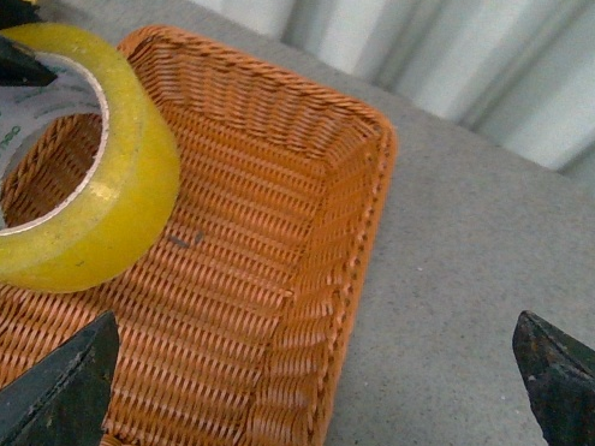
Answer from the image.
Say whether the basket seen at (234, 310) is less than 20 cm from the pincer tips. nope
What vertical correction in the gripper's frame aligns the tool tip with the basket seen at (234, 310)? 16.6 cm down
